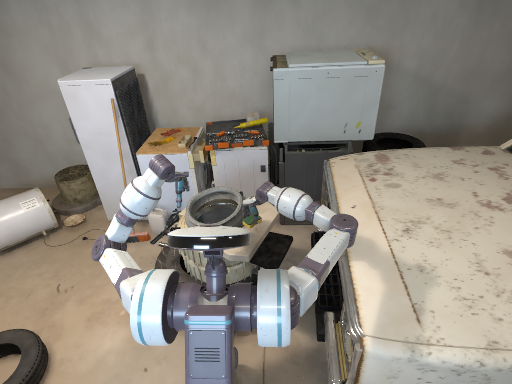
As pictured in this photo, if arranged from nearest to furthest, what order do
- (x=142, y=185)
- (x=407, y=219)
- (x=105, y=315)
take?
(x=142, y=185) → (x=407, y=219) → (x=105, y=315)

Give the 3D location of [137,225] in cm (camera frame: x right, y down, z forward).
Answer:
(-122.6, 34.7, 329.5)

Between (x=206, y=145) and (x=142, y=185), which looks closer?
(x=142, y=185)

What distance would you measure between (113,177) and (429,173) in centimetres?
269.4

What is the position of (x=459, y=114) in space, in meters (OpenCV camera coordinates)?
(2.127, -0.810, 3.329)

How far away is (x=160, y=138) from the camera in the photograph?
3108mm

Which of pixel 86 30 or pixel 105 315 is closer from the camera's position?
pixel 105 315

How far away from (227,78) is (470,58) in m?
2.346

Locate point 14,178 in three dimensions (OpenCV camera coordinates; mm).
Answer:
(-3026, -169, 3990)

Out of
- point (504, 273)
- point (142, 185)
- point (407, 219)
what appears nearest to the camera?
point (142, 185)

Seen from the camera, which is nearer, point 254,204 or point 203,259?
point 254,204

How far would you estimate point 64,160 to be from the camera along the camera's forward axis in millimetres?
3822

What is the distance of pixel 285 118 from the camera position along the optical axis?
2.646 metres

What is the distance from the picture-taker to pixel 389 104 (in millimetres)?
3303

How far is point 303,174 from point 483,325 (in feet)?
6.001

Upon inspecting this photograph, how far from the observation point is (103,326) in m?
2.300

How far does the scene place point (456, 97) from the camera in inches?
127.45

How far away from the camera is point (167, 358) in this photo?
2.076m

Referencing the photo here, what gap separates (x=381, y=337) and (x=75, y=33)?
355.7 cm

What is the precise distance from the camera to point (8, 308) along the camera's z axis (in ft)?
8.112

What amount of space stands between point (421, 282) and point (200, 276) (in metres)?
1.217

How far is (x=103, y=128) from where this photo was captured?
9.131 feet

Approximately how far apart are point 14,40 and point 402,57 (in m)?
3.778
